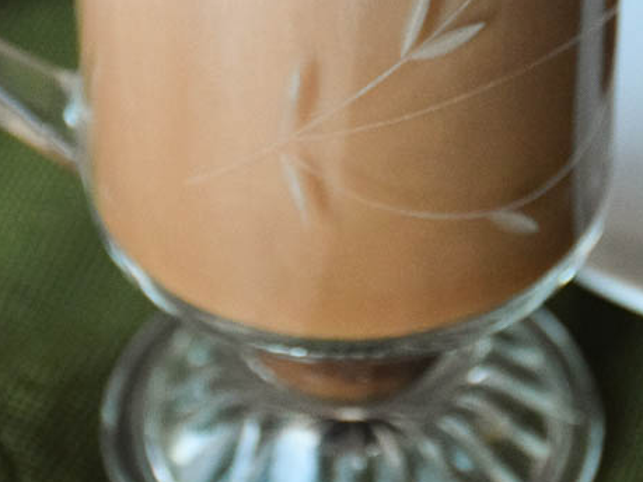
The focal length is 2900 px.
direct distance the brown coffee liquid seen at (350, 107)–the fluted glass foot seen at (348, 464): 3.6in
